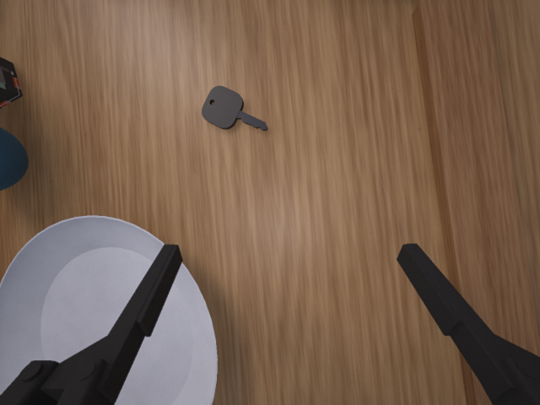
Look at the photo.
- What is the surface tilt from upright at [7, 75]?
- 0 deg.
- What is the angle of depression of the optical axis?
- 80 deg.
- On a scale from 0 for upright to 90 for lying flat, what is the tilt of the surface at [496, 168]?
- 90 deg.
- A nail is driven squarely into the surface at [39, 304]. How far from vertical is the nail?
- 27 deg.
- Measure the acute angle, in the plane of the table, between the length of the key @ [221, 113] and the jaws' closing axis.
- 28 deg.
